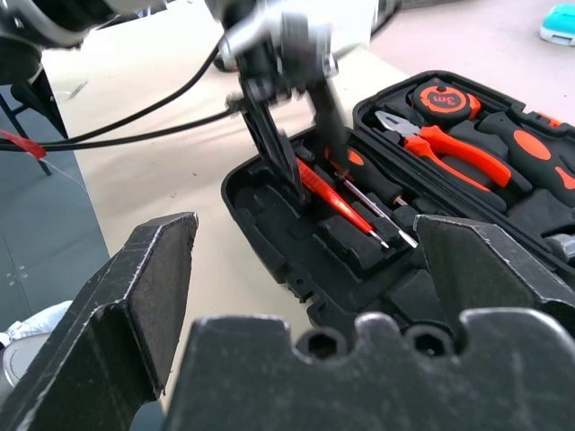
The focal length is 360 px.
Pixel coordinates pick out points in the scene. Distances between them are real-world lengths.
The vector from point (x=504, y=174) to point (x=546, y=177) has a length of 1 inch.
The z-distance from the camera to point (x=546, y=177) is 11 inches.
The Euclidean distance from point (x=224, y=265) to point (x=545, y=21) measures 21 inches.
The camera's distance to point (x=420, y=183) comes out to 11 inches.
From the camera, point (x=504, y=174) is more distant than point (x=535, y=351) by 10 inches.
Between point (x=545, y=21) and point (x=224, y=265), the one closer to the camera is point (x=224, y=265).
A string stretched from point (x=410, y=140) to point (x=420, y=183) would measure 2 inches.
From where the picture was taken, point (x=410, y=140) is about 13 inches away.
